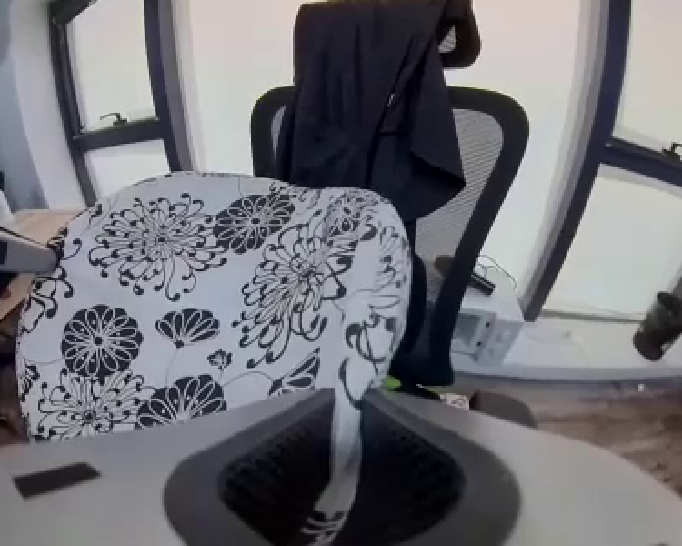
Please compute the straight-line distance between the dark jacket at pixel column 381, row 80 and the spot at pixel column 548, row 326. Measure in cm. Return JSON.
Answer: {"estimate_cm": 126.5}
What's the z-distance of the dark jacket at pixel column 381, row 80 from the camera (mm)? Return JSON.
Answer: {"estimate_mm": 391}
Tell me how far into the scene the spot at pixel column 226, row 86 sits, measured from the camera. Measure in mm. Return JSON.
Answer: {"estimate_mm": 927}
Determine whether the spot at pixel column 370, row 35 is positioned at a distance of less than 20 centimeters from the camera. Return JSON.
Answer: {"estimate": false}
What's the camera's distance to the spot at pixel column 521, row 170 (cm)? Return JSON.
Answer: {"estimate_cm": 85.4}
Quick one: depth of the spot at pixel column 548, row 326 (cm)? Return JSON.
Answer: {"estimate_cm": 108.2}
